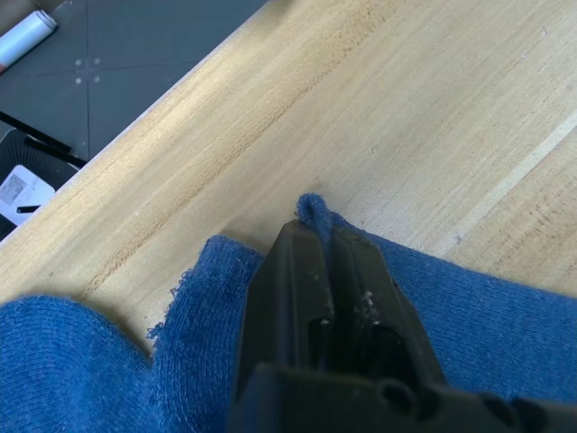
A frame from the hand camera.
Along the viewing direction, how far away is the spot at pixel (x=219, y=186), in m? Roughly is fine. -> 0.12
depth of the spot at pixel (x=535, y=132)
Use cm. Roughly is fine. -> 11
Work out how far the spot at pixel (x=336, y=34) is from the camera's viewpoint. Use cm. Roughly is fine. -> 12
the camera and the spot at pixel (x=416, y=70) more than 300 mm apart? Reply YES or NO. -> NO
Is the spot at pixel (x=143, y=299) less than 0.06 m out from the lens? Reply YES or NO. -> NO
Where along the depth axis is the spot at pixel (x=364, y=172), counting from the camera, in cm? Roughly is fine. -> 12
